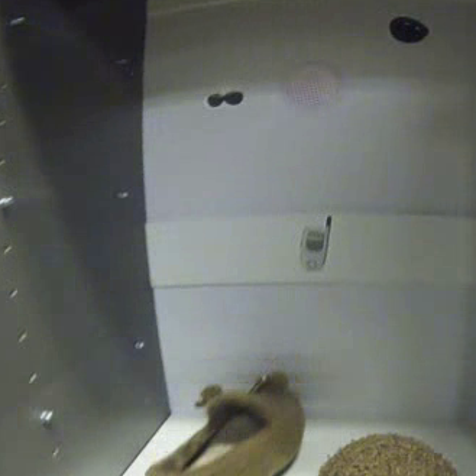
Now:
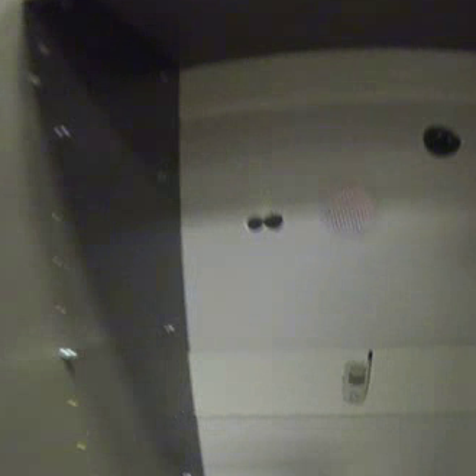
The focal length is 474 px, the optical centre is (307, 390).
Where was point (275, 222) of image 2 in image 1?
[235, 98]
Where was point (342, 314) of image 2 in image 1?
[300, 184]
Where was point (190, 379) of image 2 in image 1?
[146, 254]
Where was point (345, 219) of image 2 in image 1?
[306, 93]
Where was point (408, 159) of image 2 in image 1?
[373, 45]
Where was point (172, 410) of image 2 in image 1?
[124, 280]
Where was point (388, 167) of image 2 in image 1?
[352, 51]
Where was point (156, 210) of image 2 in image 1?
[119, 96]
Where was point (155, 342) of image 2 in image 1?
[106, 210]
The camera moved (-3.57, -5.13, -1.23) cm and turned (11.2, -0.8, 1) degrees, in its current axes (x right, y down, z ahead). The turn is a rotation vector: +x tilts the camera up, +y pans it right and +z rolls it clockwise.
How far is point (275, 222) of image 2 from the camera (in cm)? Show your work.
Match in image 1: (235, 98)
Lens distortion: too large to triangulate
Depth ≈ 42.5 cm
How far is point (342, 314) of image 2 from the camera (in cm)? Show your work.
Match in image 1: (300, 184)
Lens distortion: too large to triangulate
Depth ≈ 43.8 cm
